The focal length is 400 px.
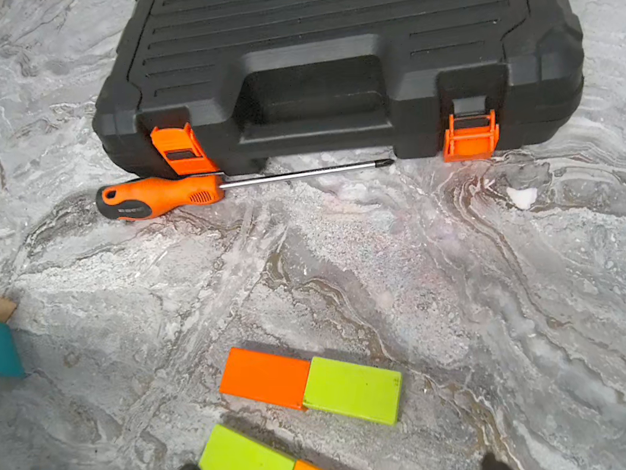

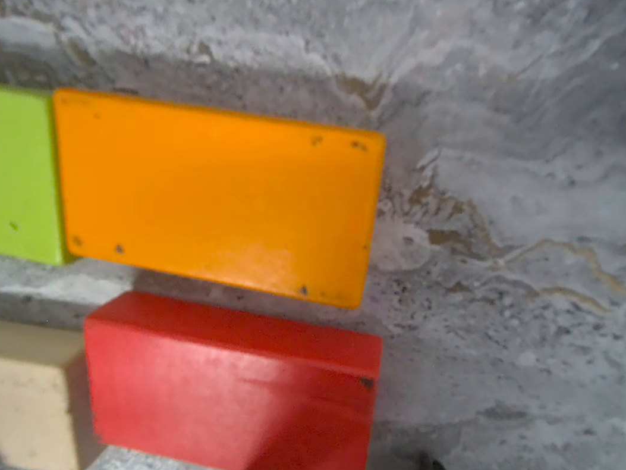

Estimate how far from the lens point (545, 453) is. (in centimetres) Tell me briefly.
Close to 8.3 cm.
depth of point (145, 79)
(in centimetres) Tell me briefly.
It's roughly 8.3 cm from the lens.
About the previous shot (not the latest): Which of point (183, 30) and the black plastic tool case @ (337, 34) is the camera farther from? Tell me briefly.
Point (183, 30), it's more distant.
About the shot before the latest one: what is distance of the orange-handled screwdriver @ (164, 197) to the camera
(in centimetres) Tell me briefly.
About 35.3 cm.
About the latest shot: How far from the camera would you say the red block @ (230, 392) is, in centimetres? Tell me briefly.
It's 8.1 cm away.
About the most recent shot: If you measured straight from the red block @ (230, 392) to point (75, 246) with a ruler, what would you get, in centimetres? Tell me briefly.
Looks like 4.0 cm.
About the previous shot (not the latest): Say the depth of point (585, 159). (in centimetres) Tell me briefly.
Looks like 29.3 cm.
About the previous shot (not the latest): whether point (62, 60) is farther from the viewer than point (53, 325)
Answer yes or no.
Yes.
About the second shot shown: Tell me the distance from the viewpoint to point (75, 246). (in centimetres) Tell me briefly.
Depth: 8.1 cm.
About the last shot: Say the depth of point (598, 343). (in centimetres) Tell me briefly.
Depth: 7.5 cm.
